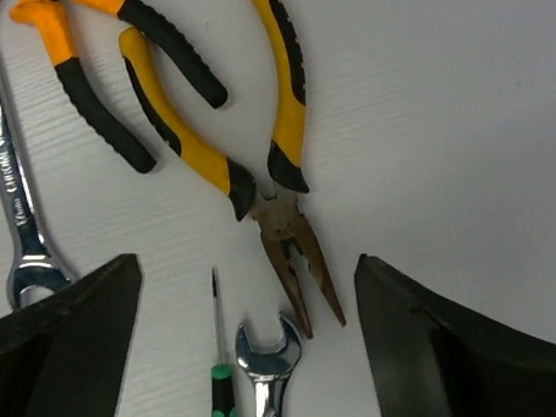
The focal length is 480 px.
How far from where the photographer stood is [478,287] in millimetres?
235

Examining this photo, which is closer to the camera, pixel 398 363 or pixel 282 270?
pixel 398 363

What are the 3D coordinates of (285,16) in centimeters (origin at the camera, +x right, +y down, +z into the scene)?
(0.3, -8.3, 20.6)

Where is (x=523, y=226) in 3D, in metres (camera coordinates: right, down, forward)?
(0.114, 0.008, 0.232)

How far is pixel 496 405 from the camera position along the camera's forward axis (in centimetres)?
6.4

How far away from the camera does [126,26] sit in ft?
0.70

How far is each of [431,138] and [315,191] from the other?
0.190 ft

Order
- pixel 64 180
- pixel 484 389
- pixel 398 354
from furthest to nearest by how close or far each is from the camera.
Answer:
pixel 64 180
pixel 398 354
pixel 484 389

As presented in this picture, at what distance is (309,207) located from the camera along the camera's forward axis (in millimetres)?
227

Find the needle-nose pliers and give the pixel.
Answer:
[194, 146]

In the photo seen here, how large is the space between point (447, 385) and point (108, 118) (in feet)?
0.59

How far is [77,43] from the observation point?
212 millimetres

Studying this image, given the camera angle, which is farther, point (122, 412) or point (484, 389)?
point (122, 412)

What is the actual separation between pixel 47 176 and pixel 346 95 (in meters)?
0.14

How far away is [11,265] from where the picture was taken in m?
0.23

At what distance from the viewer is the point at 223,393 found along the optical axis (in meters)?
0.23

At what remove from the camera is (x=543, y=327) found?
0.24 meters

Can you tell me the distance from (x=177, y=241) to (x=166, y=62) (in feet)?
0.27

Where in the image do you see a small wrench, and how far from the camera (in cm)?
[268, 366], 23.3 cm
